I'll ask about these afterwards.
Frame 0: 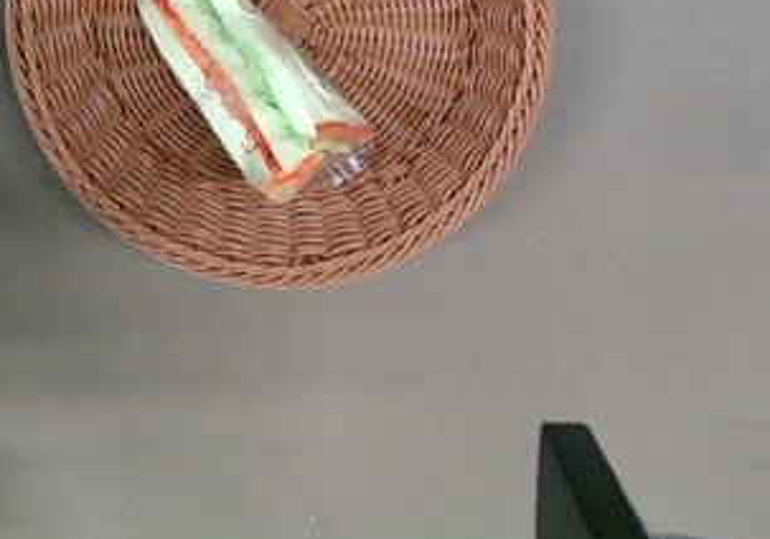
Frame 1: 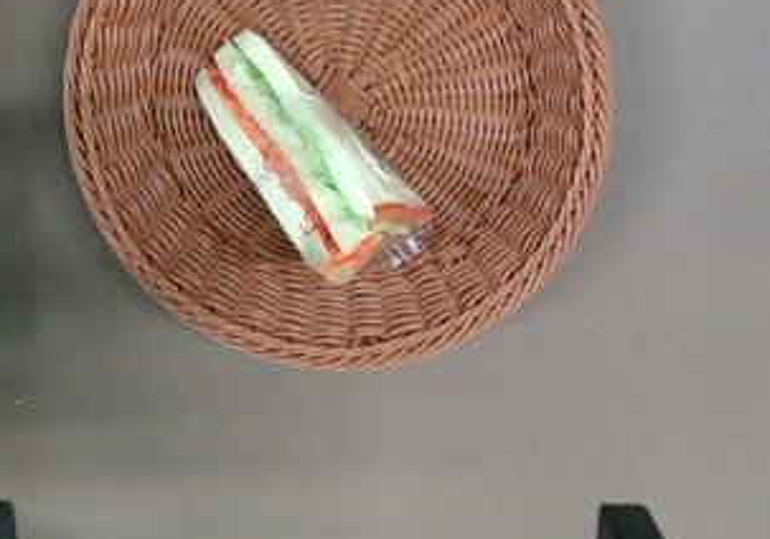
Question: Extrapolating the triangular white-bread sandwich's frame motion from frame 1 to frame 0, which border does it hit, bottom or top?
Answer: Top.

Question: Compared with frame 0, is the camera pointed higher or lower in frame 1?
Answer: Higher.

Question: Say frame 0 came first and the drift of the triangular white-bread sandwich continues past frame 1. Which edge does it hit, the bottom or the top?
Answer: The bottom.

